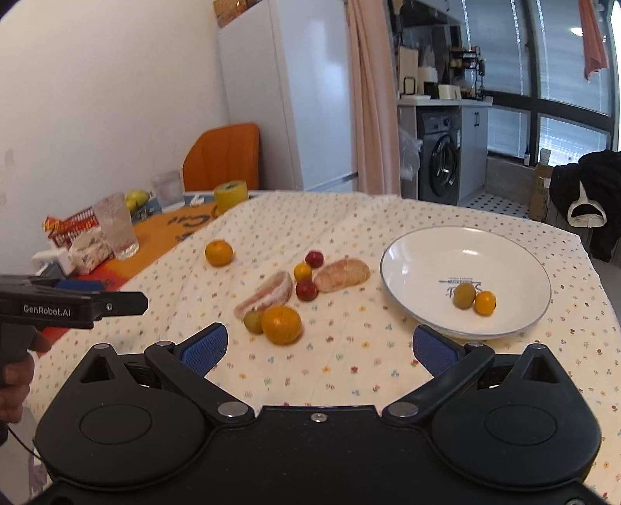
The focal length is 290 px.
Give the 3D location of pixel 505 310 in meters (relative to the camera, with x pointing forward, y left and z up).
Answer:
(0.271, -0.208, -0.060)

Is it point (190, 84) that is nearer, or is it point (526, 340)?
point (526, 340)

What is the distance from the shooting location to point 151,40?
912mm

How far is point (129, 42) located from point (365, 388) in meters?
1.57

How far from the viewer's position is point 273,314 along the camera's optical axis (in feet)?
0.94

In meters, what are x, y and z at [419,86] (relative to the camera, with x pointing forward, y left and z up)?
(1.698, -0.704, 1.200)

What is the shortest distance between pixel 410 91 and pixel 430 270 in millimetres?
1621

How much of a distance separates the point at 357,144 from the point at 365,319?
111.8 cm

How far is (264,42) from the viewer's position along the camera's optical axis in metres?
0.91

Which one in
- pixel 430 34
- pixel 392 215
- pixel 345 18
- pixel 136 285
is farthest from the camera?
pixel 430 34

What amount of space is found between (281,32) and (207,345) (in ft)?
3.69

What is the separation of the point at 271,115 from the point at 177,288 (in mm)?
929

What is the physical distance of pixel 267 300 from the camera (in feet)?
1.08

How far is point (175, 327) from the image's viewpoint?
31.5 cm

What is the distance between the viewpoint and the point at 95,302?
155 mm

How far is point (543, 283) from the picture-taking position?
0.841 ft

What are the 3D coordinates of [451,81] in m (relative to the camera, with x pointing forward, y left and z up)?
(2.211, -1.281, 1.692)

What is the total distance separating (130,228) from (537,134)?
2932 mm

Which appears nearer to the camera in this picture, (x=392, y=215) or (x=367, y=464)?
(x=367, y=464)

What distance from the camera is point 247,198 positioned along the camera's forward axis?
657mm

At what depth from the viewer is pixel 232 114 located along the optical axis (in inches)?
50.73

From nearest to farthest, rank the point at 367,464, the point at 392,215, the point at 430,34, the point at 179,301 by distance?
the point at 367,464 → the point at 179,301 → the point at 392,215 → the point at 430,34
